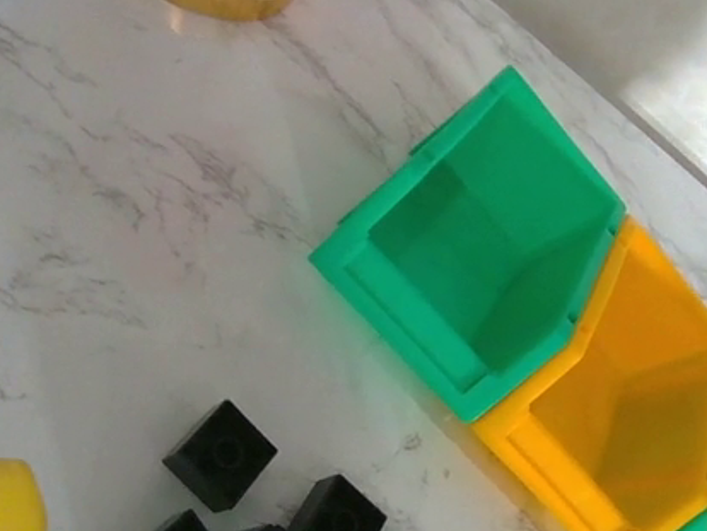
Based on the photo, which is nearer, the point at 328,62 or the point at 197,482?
the point at 197,482

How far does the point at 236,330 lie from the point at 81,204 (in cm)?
9.1

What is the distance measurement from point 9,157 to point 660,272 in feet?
1.236

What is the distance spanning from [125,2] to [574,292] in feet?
0.941

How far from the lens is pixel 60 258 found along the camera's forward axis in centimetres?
28.8

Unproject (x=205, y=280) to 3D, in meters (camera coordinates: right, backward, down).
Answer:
(-0.071, -0.324, 0.008)

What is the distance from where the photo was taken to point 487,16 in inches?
23.13

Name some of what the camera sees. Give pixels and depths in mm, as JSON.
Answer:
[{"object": "empty green bin", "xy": [484, 234], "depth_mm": 455}]

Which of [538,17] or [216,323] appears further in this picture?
[538,17]

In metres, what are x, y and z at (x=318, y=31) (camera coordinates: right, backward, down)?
(-0.023, -0.448, -0.154)

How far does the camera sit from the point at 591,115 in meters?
0.627

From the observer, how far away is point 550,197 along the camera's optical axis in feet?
1.436

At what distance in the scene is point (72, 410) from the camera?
10.47 inches

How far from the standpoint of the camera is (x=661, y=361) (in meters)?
0.460

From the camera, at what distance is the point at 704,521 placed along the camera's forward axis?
34.6 centimetres

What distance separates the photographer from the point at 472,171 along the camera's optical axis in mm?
457

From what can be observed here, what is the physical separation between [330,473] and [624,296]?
248 millimetres

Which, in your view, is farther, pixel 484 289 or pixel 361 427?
pixel 484 289
